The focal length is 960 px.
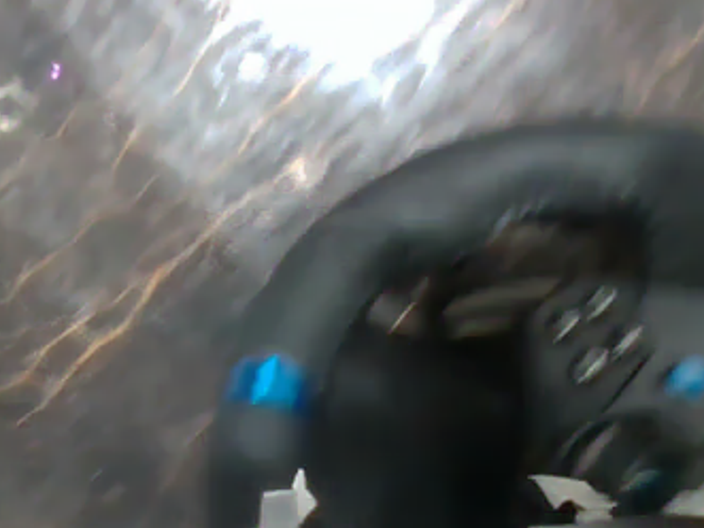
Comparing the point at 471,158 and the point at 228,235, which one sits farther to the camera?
the point at 228,235

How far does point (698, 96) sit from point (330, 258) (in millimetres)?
207

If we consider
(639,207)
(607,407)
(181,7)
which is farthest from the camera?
(181,7)

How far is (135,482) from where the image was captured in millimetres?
457

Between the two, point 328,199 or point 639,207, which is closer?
point 639,207

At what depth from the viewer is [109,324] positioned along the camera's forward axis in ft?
1.454

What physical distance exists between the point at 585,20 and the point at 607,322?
15.7cm

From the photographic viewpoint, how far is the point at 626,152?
0.334 m

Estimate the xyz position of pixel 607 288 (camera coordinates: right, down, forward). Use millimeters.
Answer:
(83, 8, 325)

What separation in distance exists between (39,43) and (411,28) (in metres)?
0.164

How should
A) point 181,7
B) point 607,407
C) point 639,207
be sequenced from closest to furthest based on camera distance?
point 607,407 → point 639,207 → point 181,7

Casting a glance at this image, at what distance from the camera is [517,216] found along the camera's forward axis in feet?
1.079

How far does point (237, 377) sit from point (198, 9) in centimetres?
20.0

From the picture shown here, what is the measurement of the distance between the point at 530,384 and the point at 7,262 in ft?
0.829

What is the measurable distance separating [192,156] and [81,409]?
0.133 metres

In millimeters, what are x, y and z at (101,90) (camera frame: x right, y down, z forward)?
(-112, -78, 424)

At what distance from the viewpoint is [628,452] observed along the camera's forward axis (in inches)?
11.77

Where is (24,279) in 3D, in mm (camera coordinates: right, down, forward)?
(-153, 7, 439)

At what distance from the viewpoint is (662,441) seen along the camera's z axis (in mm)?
304

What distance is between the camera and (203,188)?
43.2cm

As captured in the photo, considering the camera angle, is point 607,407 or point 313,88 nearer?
point 607,407

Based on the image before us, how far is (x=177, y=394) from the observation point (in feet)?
1.474

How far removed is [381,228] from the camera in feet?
1.008
